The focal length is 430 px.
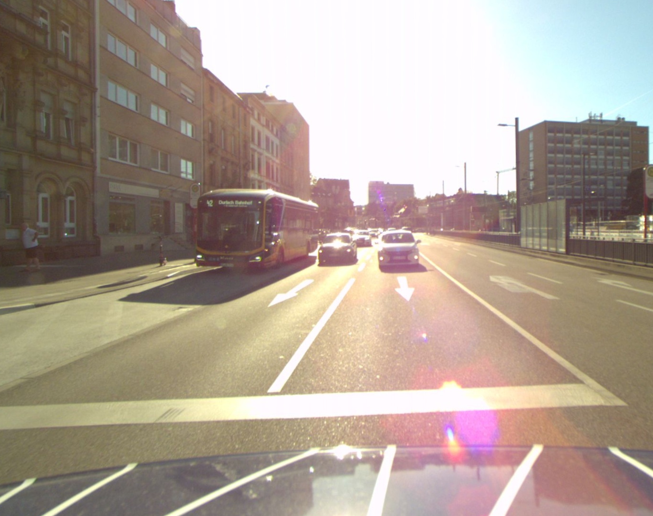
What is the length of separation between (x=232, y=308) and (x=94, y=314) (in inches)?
105

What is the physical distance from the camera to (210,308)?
10.6 m

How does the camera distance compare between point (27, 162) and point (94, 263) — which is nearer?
point (27, 162)

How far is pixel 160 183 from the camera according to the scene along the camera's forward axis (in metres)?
31.8

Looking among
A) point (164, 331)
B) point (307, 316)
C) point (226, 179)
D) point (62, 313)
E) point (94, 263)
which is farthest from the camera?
point (226, 179)

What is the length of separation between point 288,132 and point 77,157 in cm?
4810

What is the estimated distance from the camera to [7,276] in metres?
17.2

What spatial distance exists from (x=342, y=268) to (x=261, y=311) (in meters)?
9.22

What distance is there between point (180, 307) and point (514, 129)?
2491 cm

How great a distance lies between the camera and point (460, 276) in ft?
50.3

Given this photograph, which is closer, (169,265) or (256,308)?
(256,308)

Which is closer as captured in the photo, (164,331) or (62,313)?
(164,331)

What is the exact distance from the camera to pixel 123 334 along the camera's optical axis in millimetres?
8127

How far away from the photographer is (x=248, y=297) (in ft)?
39.1

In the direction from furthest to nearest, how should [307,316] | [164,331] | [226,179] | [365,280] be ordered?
[226,179] → [365,280] → [307,316] → [164,331]

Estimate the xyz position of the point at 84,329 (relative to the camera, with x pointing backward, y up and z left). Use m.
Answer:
(-8.53, -1.22, 4.16)

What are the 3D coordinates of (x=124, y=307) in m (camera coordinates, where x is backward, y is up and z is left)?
(-10.59, -1.07, 4.37)

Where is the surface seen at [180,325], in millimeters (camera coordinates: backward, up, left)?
(-8792, -1244, 2633)

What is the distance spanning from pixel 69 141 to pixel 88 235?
193 inches

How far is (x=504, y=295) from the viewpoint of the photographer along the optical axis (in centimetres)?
1082

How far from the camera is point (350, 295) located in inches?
437

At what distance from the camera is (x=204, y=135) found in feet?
126

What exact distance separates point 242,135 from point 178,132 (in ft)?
46.9
